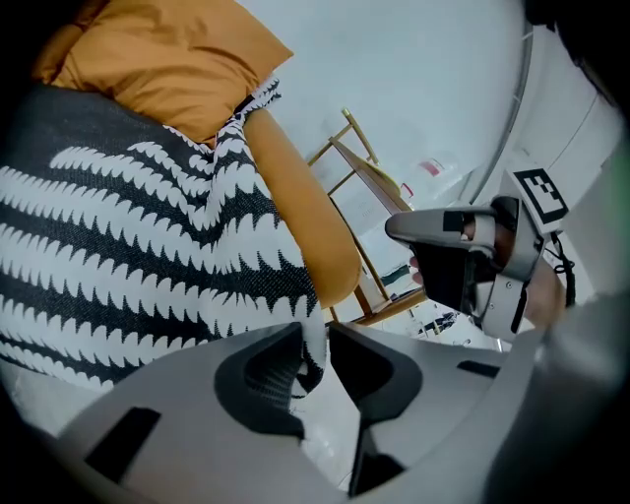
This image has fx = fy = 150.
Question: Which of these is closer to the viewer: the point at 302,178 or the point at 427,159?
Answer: the point at 302,178

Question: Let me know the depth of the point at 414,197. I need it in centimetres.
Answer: 82.6 cm

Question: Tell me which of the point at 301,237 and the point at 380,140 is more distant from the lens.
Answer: the point at 380,140

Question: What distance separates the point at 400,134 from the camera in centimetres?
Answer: 66.7 cm

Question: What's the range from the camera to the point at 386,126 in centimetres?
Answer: 61.2 cm

